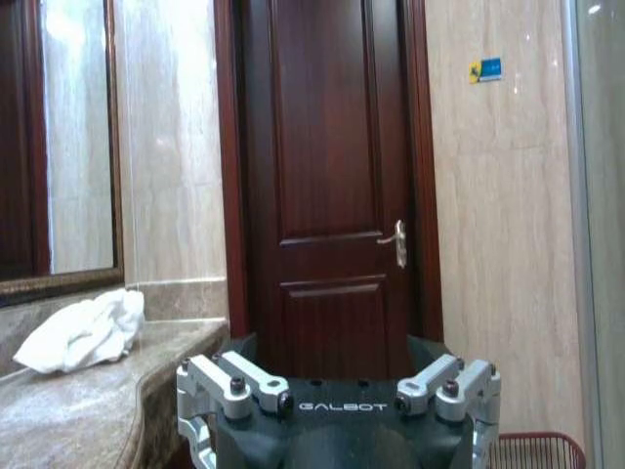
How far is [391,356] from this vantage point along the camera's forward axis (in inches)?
52.00

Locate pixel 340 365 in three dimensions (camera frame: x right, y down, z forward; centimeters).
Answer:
(10.2, 40.5, 133.6)

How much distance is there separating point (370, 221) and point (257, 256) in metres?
0.493

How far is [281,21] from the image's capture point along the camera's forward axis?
4.534ft

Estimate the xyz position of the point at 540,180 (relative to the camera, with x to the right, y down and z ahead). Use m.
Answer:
(0.860, -0.164, 1.211)

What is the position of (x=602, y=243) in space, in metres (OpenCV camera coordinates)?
(1.037, 0.018, 1.147)

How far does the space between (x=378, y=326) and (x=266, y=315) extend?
1.555 feet

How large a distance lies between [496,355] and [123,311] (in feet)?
4.172

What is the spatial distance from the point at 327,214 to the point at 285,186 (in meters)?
0.201

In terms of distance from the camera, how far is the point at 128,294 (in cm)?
93.2

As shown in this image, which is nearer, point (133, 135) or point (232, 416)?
point (232, 416)

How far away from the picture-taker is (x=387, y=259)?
1.330m

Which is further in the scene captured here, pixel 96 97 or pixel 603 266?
pixel 96 97

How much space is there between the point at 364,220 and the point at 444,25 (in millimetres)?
653

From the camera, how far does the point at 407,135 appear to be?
50.90 inches

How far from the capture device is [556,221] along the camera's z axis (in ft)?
3.952

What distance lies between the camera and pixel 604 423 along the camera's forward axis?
1.129 metres

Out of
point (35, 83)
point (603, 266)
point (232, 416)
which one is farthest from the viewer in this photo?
point (35, 83)

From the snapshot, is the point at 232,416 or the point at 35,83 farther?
the point at 35,83

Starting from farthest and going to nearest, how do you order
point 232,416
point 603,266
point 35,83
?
point 35,83
point 603,266
point 232,416

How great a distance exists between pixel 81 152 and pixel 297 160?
0.880 meters

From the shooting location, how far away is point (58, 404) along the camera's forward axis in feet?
2.020

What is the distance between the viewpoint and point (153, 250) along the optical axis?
1.278 m
